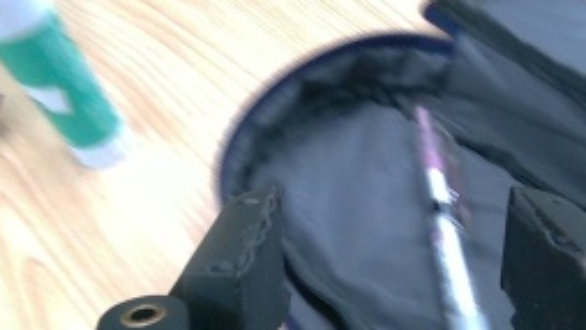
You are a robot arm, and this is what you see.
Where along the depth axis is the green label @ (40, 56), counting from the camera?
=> Approx. 17.4 cm.
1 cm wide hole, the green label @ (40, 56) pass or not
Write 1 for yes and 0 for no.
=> 0
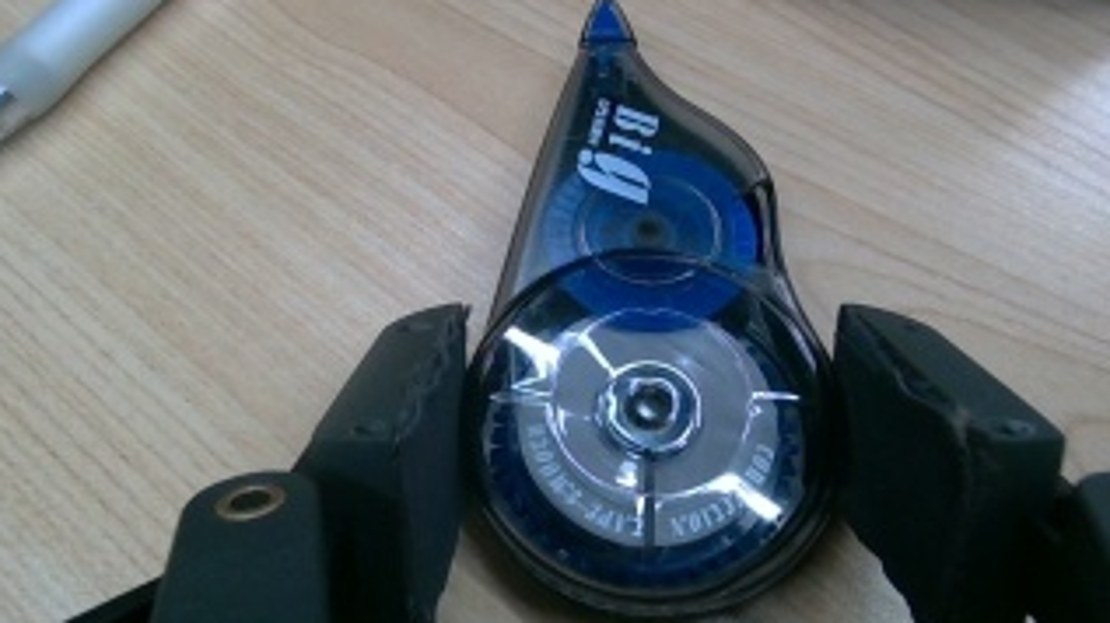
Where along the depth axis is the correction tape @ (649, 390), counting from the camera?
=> Approx. 8.6 cm.
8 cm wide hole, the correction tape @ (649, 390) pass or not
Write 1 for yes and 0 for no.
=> 1
